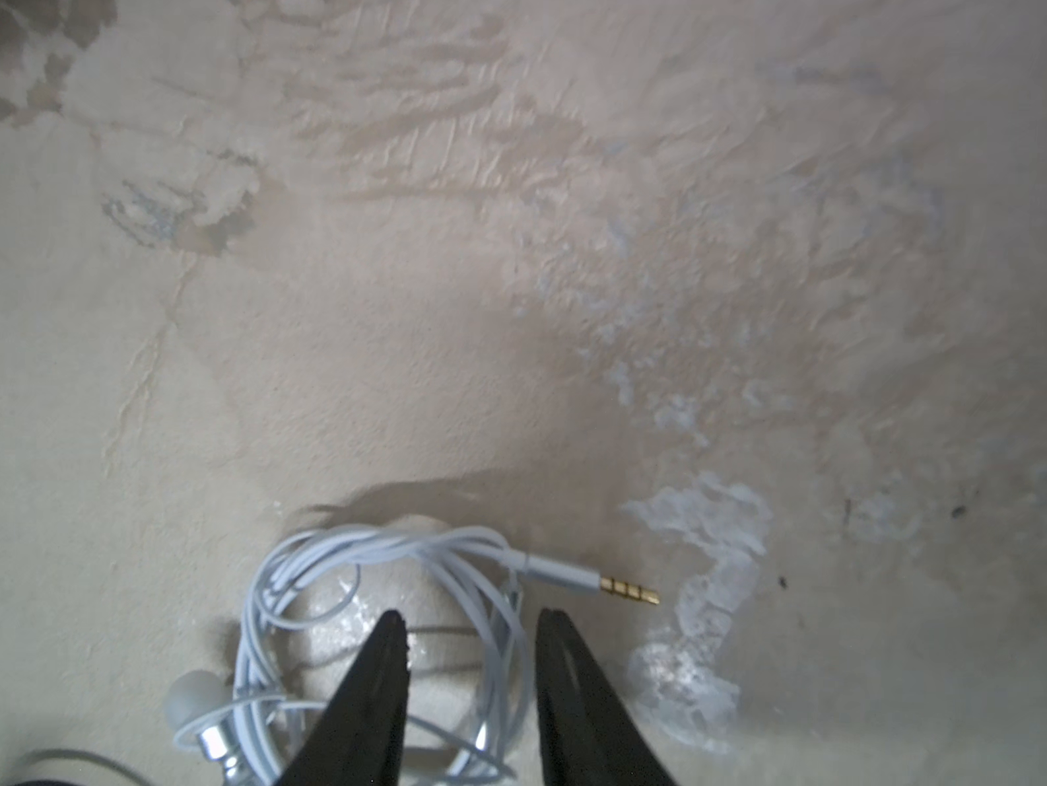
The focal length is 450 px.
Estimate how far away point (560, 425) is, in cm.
10.8
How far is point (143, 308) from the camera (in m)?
0.12
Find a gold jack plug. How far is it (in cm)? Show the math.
Pixel: (627, 589)
Endpoints: (599, 582), (659, 600)
Size in pixels = sqrt((659 - 599)^2 + (600 - 582)^2) = 63 px
Physical size: about 1.4 cm
Distance = focal length * physical size / size in pixels = 450 * 1.4 / 63 = 10.0 cm
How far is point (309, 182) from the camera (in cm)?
11.6
